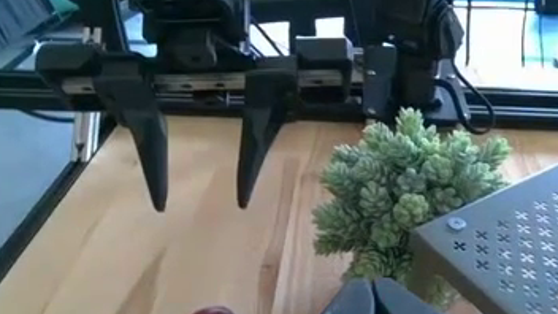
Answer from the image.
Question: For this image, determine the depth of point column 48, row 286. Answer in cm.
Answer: The depth is 42.6 cm.

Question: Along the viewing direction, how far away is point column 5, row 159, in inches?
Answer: Approximately 85.6 in.

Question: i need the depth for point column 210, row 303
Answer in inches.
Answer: 15.7 in from the camera.

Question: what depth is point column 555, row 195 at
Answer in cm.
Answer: The camera is 27.7 cm from point column 555, row 195.

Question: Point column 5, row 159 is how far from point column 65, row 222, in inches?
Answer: Estimated: 75.0 in.

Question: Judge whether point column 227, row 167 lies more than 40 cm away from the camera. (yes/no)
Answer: yes

